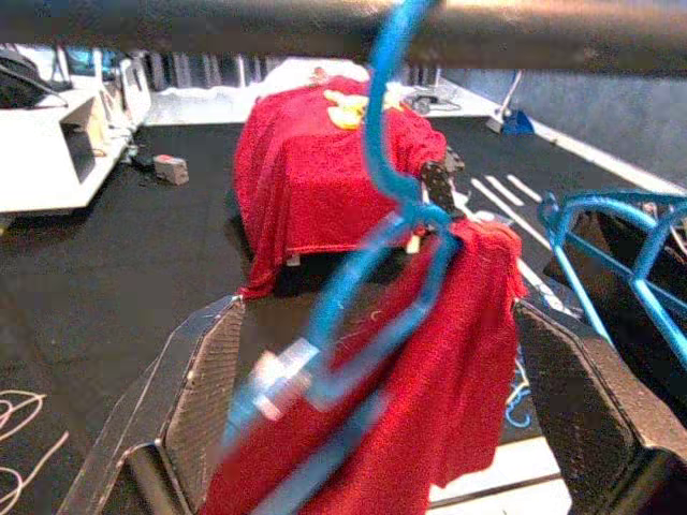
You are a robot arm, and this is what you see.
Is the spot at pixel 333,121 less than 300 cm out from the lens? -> yes
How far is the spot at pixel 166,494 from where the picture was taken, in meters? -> Estimated at 0.071 m.
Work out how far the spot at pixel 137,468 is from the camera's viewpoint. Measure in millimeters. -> I'd say 65 mm.
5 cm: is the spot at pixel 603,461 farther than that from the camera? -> yes
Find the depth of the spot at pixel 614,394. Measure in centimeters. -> 7.4 cm from the camera.
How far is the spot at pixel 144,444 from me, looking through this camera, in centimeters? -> It's 6.6 cm away.
